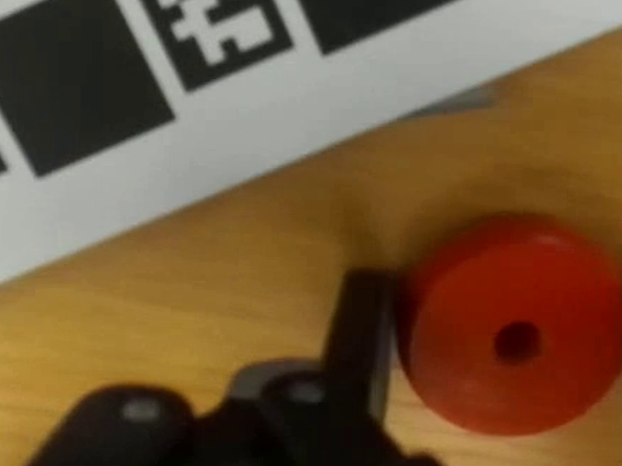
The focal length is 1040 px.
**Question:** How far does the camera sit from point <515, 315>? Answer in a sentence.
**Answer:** Measured from the camera, point <515, 315> is 6.2 in away.

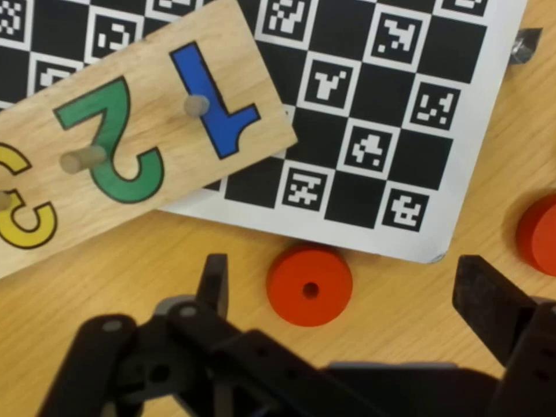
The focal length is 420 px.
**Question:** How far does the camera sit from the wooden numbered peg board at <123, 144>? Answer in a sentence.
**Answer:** Measured from the camera, the wooden numbered peg board at <123, 144> is 5.8 in away.

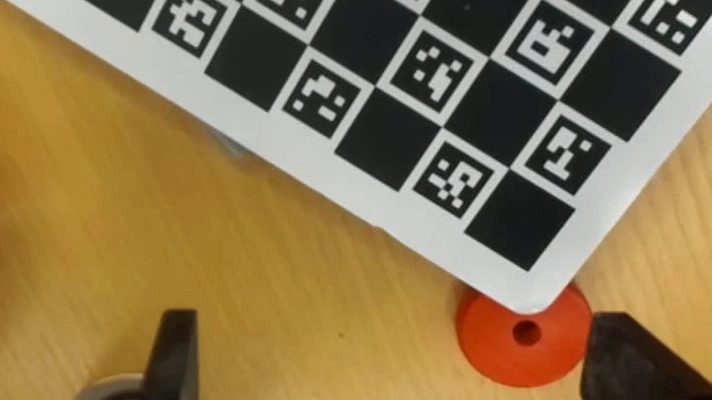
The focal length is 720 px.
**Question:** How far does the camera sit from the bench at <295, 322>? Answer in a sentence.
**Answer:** Measured from the camera, the bench at <295, 322> is 9.0 in away.

